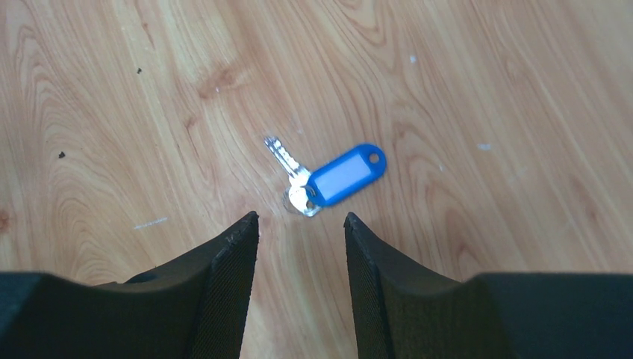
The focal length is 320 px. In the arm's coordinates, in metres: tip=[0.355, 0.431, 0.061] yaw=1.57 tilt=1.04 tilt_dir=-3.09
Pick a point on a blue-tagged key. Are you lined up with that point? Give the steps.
Blue-tagged key: pixel (322, 187)
Spot straight below the gripper: (308, 222)
Error right in the image ≈ 0.008 m
Error up in the image ≈ 0.019 m
Image right, in the arm's axes = (cos(yaw), sin(yaw)) = (cos(1.57), sin(1.57)) = (0.001, 1.000)
Image up, in the arm's axes = (-sin(yaw), cos(yaw)) = (-1.000, 0.001)
Move = error right × image right + error up × image up = 0.008 × (0.001, 1.000) + 0.019 × (-1.000, 0.001) = (-0.019, 0.008) m
Goal = tip + move = (0.355, 0.431) + (-0.019, 0.008) = (0.336, 0.439) m
Length of the move = √((-0.019)² + 0.008²) = 0.021 m
Lined up (within 0.02 m)? 0.021 ≥ 0.02, so no
